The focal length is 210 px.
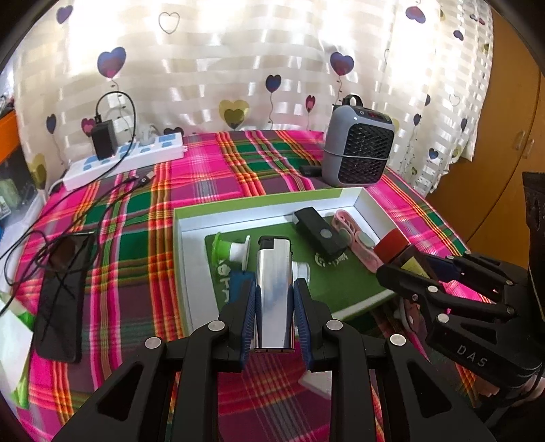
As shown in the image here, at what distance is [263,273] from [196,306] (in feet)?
0.27

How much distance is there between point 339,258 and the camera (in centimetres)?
22.1

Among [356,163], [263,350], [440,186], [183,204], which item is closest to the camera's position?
[263,350]

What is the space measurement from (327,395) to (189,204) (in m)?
0.25

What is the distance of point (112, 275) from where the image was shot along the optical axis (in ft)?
0.55

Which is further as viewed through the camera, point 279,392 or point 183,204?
point 183,204

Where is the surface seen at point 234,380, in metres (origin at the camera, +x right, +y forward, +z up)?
(-0.029, 0.128, -0.114)

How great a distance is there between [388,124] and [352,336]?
30.4 centimetres

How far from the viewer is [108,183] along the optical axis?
27.0cm

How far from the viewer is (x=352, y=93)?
1.421 feet

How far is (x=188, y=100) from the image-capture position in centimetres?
34.8

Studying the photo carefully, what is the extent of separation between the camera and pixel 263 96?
1.312 feet

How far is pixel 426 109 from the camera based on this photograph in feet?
1.78

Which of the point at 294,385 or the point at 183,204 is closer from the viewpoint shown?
the point at 294,385

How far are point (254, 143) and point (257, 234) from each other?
0.26 meters

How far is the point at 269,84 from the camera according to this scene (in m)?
0.38

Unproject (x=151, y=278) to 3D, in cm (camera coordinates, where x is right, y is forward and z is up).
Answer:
(-11.7, 17.6, -4.6)

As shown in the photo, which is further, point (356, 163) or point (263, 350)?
point (356, 163)

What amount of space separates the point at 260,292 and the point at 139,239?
0.547 feet

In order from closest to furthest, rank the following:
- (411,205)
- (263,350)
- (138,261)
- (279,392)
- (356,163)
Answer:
(263,350)
(279,392)
(138,261)
(356,163)
(411,205)

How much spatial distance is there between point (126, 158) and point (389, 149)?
1.439 ft

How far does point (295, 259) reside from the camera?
21.3cm

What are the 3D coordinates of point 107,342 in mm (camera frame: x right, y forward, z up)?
(-145, 123, -99)
